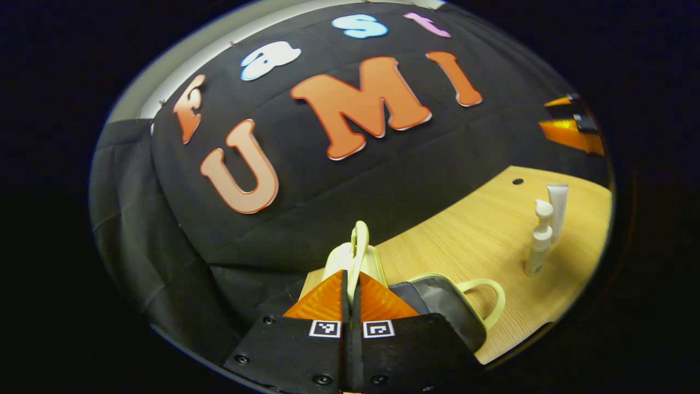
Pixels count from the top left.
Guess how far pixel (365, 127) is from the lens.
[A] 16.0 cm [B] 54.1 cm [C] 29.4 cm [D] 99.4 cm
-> B
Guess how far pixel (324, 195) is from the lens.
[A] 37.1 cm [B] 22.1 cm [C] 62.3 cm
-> C
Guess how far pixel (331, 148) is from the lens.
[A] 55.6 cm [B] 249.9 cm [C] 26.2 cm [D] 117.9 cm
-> A
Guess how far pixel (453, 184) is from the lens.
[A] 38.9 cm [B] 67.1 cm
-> B
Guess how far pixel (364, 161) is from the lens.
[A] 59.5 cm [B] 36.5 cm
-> A
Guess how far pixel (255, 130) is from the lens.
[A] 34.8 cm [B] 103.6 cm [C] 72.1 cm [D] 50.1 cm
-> D
